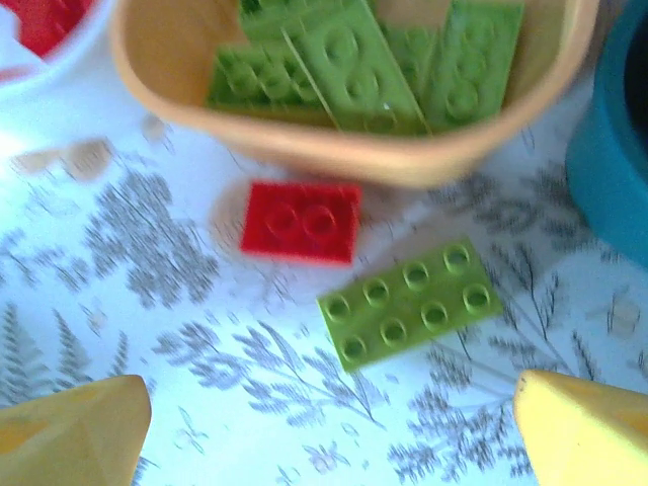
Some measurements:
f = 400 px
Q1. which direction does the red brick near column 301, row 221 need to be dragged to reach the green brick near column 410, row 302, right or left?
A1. right

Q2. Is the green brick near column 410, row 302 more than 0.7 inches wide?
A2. Yep.

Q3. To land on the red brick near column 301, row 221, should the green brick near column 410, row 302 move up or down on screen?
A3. up

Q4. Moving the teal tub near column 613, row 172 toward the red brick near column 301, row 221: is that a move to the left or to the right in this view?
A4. left

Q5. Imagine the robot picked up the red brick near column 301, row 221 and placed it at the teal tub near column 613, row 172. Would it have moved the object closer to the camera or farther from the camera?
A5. closer

